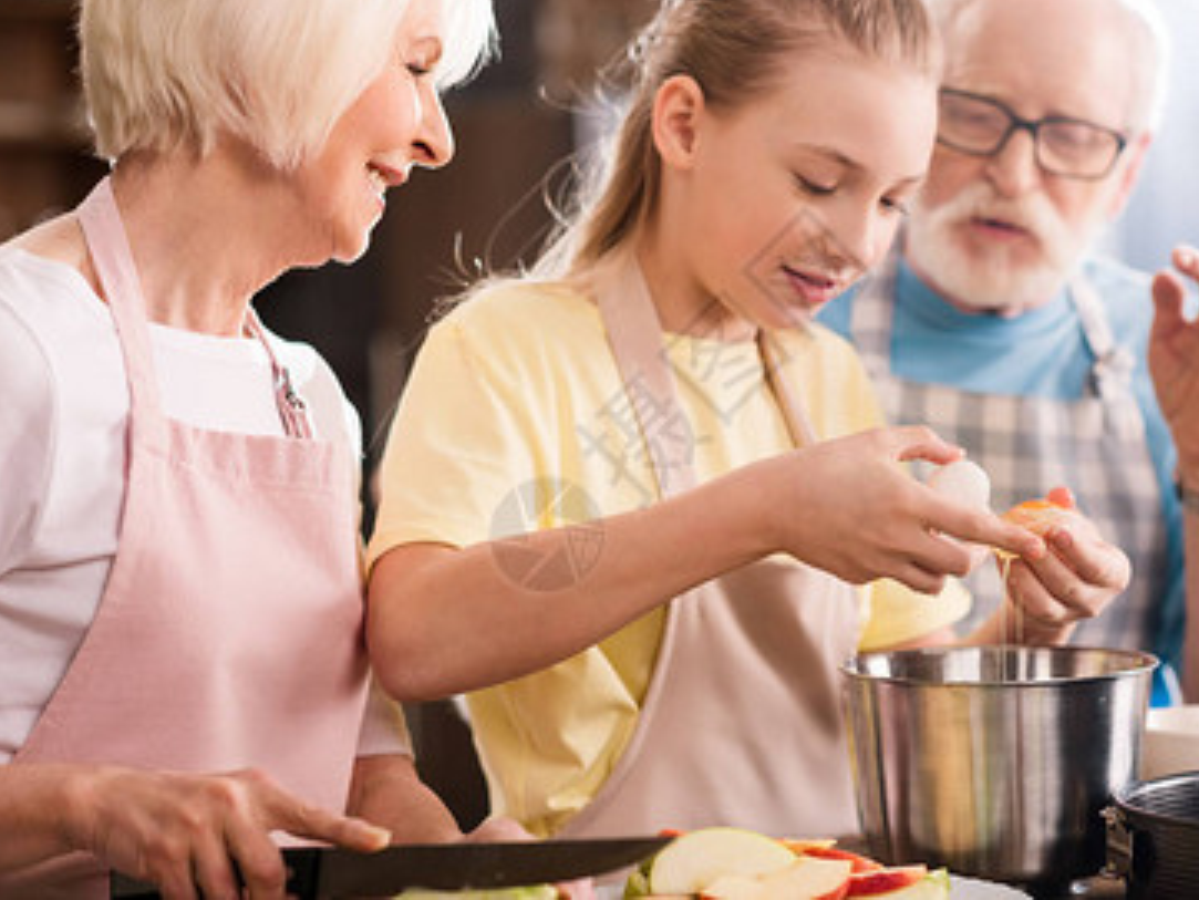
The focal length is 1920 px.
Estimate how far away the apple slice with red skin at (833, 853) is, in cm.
110.2
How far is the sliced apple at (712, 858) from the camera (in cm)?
106.2
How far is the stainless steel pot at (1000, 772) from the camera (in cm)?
114.3
